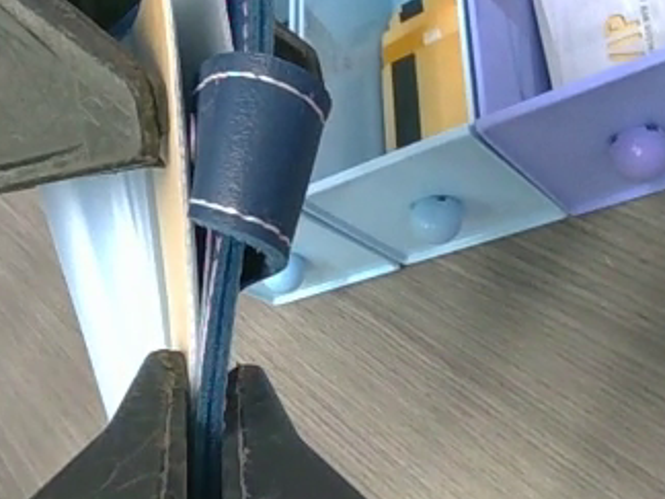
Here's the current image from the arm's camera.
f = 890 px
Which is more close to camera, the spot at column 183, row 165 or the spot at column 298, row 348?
The spot at column 183, row 165.
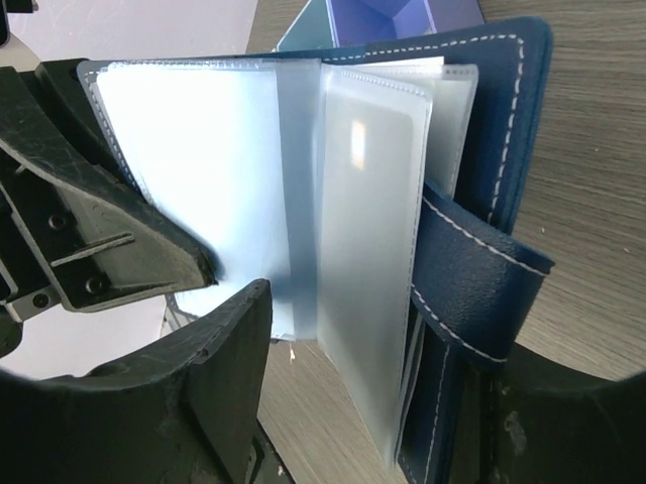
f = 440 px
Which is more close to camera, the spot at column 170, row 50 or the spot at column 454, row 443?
The spot at column 454, row 443.
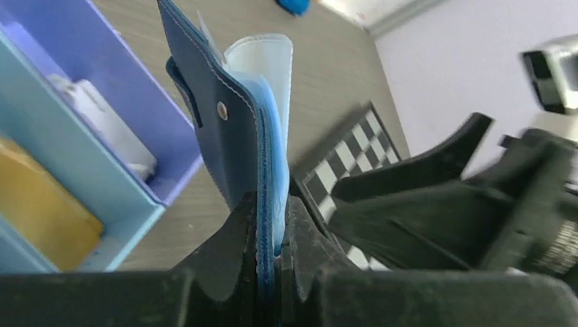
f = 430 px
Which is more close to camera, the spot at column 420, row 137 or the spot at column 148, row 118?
The spot at column 148, row 118.
